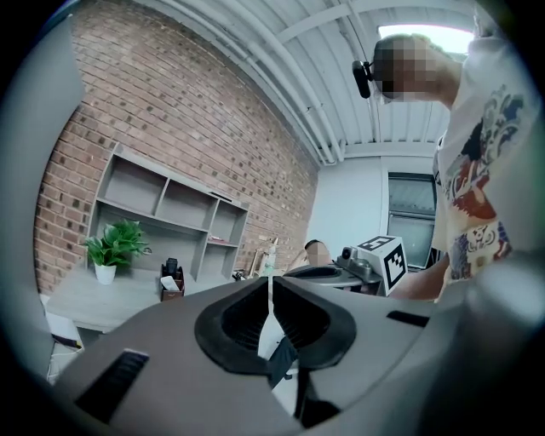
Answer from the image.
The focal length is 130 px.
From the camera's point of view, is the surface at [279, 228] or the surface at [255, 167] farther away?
the surface at [279, 228]

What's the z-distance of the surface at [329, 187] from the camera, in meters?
2.05 m

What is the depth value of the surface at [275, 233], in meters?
1.44 m

